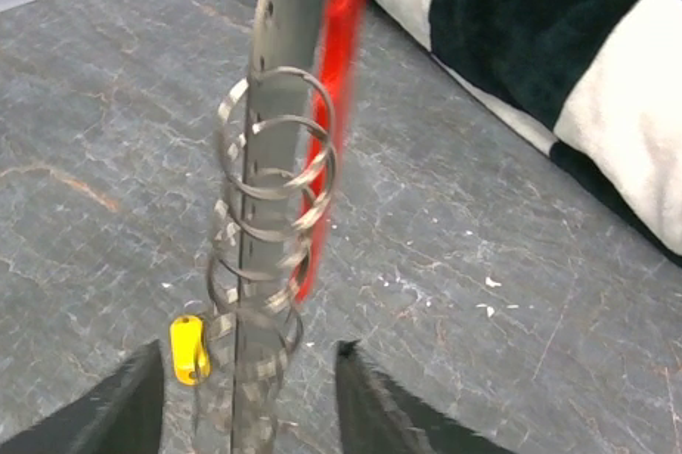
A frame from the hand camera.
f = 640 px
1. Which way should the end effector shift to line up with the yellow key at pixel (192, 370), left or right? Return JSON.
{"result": "left"}
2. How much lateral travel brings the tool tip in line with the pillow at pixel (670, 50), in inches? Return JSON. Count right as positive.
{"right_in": 10.5}
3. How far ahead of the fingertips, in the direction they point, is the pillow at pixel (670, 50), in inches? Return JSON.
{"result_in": 11.5}
